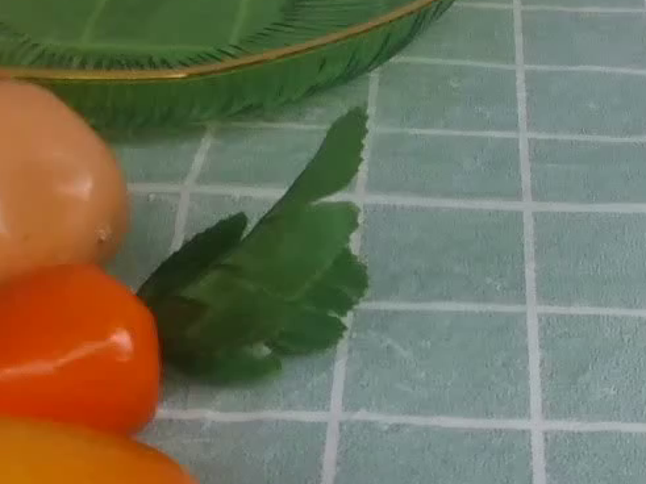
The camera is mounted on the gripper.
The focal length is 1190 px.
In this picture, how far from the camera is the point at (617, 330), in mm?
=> 298 millimetres
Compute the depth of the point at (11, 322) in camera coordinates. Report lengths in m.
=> 0.266 metres
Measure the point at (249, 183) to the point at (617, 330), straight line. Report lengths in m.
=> 0.118 metres
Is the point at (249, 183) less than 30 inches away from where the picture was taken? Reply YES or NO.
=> YES
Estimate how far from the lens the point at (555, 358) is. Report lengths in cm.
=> 29.2 centimetres
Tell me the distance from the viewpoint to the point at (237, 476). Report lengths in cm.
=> 27.1 centimetres
